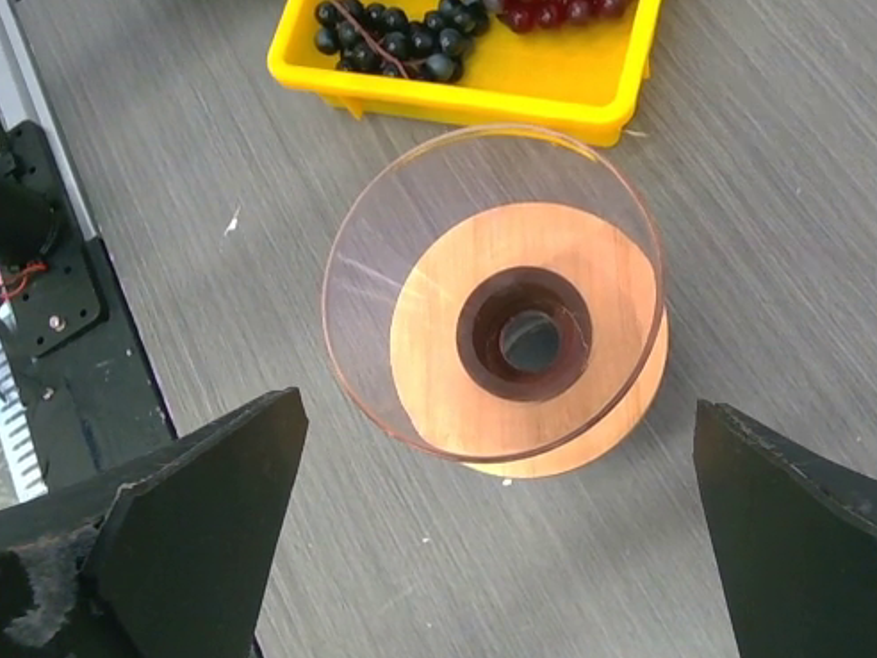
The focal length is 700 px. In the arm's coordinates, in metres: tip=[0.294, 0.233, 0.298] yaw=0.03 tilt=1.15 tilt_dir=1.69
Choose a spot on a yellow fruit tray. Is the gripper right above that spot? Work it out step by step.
Yellow fruit tray: pixel (569, 81)
Spot straight below the gripper: (570, 465)
Gap right in the picture ≈ -0.010 m
Gap up in the picture ≈ 0.265 m
Picture right, in the arm's axes = (cos(yaw), sin(yaw)) = (cos(0.03), sin(0.03)) = (1.000, 0.030)
Picture up, in the arm's axes = (-sin(yaw), cos(yaw)) = (-0.030, 1.000)
Move = gap right × picture right + gap up × picture up = -0.010 × (1.000, 0.030) + 0.265 × (-0.030, 1.000) = (-0.018, 0.265) m
Target = tip + move = (0.294, 0.233) + (-0.018, 0.265) = (0.276, 0.498) m
Distance to move = √((-0.018)² + 0.265²) = 0.266 m
Lined up (within 0.02 m)? 0.266 ≥ 0.02, so no
